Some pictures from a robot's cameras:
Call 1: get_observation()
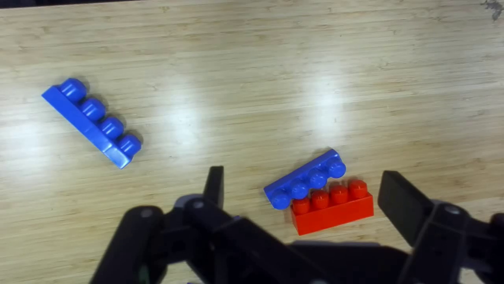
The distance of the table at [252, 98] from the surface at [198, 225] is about 321 mm.
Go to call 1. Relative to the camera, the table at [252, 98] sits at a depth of 411 mm.
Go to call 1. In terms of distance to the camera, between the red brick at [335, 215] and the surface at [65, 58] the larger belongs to the red brick at [335, 215].
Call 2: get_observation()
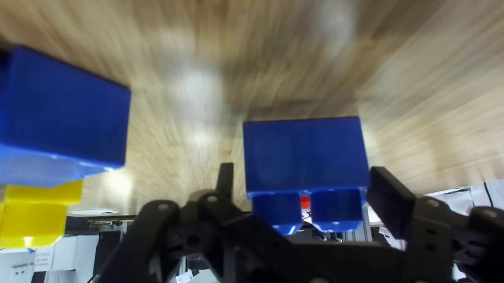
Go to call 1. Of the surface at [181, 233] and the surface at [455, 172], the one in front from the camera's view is the surface at [181, 233].
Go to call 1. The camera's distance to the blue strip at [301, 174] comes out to 438 mm.
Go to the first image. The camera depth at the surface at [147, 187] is 431 mm.
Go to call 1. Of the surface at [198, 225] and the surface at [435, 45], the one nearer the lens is the surface at [198, 225].
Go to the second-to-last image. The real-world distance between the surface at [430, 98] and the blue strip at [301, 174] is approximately 237 mm.
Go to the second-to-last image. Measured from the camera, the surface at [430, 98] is 454 mm away.
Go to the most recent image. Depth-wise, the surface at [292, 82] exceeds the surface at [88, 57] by 21 mm.
